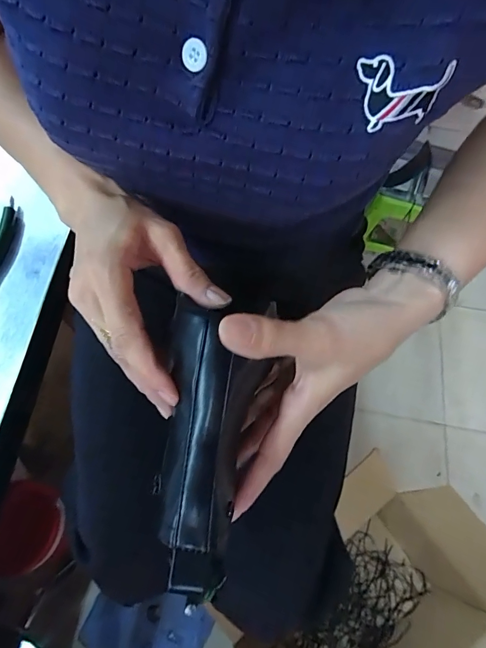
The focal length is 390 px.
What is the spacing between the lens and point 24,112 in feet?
0.91

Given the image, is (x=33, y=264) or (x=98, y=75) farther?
(x=33, y=264)

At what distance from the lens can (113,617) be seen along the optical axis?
0.74 meters

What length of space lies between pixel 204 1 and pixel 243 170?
0.235 feet

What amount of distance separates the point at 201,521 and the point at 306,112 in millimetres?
207

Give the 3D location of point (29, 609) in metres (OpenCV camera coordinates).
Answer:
(-0.335, 0.443, 0.575)

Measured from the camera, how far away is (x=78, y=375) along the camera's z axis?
400mm

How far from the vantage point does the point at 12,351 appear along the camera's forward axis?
1.248 ft

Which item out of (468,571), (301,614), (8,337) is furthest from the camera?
(468,571)

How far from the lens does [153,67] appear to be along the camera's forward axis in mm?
178

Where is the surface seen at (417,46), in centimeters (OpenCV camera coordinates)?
(6.8, -11.1, 16.2)

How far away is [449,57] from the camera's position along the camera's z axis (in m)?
0.16

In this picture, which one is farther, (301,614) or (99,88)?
(301,614)

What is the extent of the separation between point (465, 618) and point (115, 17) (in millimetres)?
1149

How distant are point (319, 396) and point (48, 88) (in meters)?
0.22

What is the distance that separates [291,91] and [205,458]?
0.606 ft

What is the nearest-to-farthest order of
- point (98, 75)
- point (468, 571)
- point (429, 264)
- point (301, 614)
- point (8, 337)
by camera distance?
point (98, 75) < point (429, 264) < point (301, 614) < point (8, 337) < point (468, 571)

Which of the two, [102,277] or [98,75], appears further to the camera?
[102,277]

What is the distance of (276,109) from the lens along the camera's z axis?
0.18 meters

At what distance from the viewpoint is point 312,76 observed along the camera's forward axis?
6.91 inches

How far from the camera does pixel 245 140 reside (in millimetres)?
192

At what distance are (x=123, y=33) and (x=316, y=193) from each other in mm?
118

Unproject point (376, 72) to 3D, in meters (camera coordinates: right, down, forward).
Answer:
(0.055, -0.107, 0.170)
